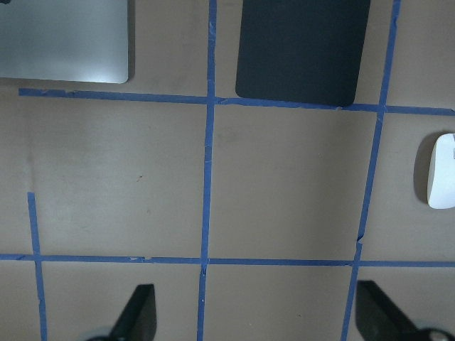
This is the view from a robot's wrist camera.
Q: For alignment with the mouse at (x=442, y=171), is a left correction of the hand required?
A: no
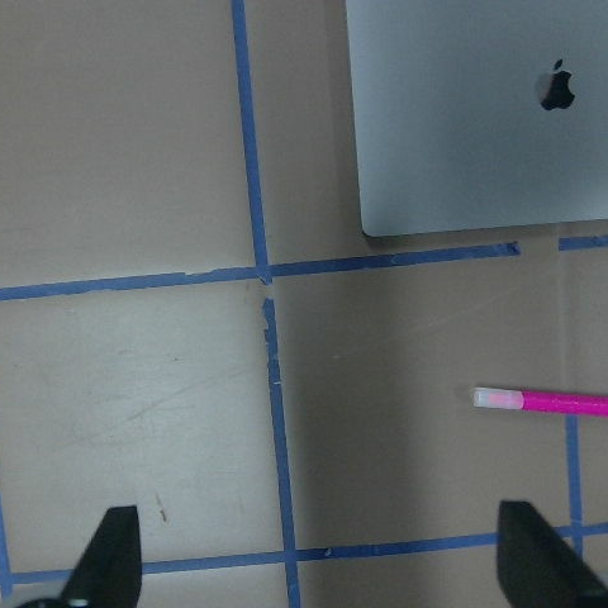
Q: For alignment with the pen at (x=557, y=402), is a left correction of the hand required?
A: no
